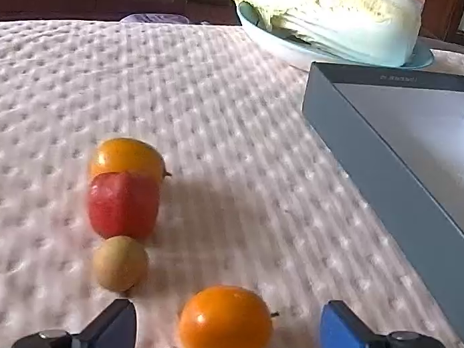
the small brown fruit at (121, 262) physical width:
0.9 inches.
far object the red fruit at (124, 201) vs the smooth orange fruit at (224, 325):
The red fruit.
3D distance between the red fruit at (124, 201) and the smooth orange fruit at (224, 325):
2.9 inches.
